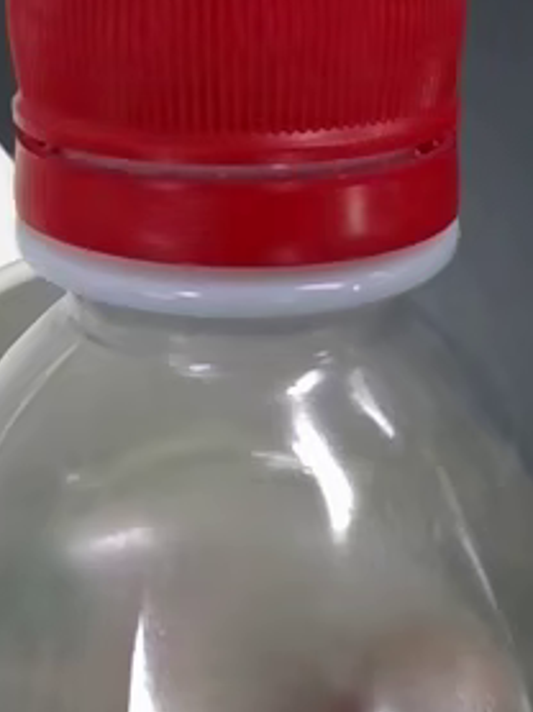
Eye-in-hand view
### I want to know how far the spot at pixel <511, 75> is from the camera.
That's 4.4 feet.

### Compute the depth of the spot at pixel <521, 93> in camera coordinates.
I'd estimate 4.4 feet.

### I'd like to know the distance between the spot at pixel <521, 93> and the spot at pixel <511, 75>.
Roughly 0.1 feet.

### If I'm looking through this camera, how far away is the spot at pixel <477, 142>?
It's 4.3 feet away.

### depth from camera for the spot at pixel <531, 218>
4.3 feet, roughly.

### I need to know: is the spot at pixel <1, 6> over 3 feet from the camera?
Yes.

